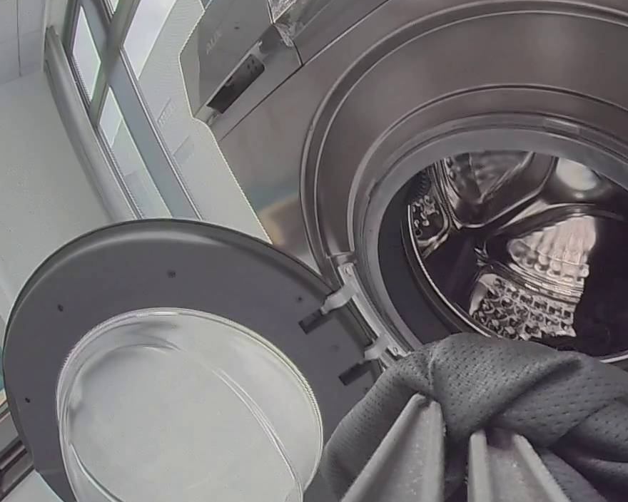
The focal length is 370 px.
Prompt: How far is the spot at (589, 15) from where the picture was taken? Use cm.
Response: 12.3

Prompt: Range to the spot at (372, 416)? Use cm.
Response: 9.9

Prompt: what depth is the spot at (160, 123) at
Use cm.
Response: 251.9

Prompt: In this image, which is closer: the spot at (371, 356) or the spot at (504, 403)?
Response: spot at (504, 403)

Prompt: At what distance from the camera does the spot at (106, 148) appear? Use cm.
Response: 343.8

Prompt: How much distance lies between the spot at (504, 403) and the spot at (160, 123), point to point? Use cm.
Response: 283.3

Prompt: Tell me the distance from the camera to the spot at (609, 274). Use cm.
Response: 44.5

